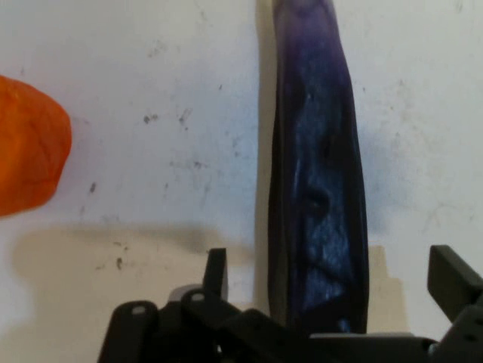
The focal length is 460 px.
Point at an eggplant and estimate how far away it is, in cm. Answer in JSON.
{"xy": [318, 224], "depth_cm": 18.7}
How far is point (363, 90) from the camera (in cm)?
22.9
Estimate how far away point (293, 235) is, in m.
0.187
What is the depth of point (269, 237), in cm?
21.7
